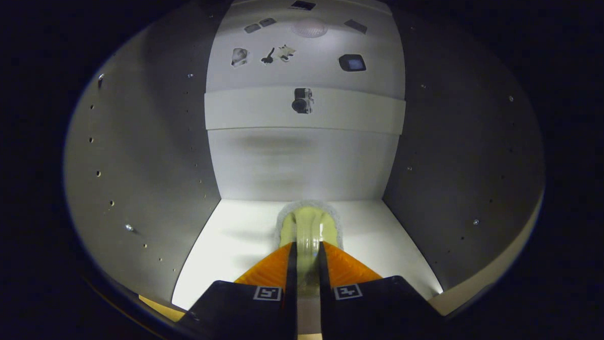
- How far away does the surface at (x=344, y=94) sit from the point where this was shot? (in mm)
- 232 mm
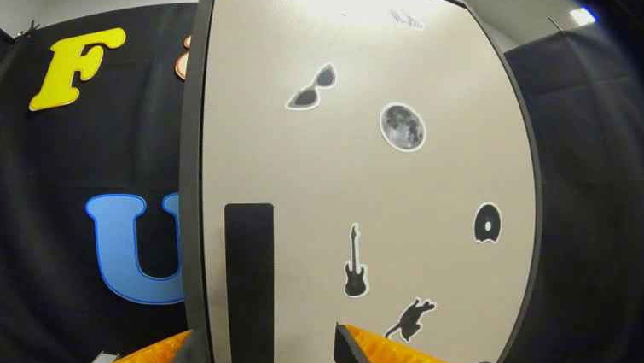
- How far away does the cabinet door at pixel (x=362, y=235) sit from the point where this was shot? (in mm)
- 217 mm
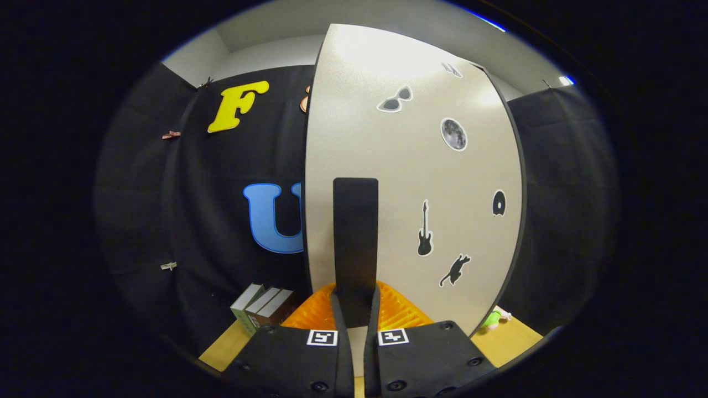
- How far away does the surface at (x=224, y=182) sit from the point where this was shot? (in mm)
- 629 mm
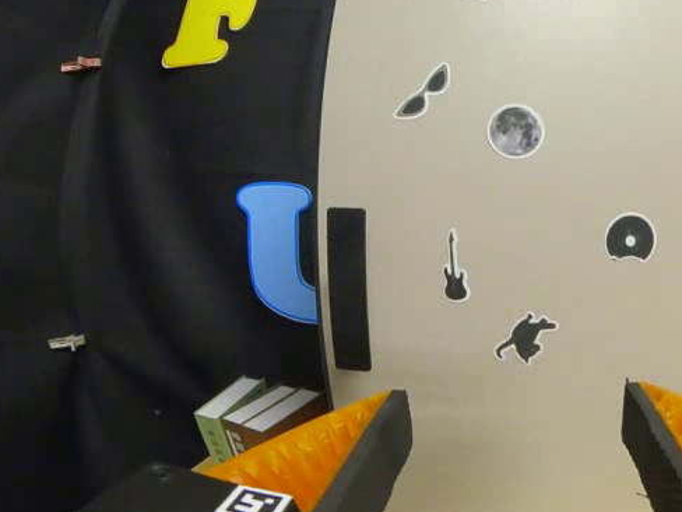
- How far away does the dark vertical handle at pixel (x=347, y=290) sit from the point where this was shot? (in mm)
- 383 mm
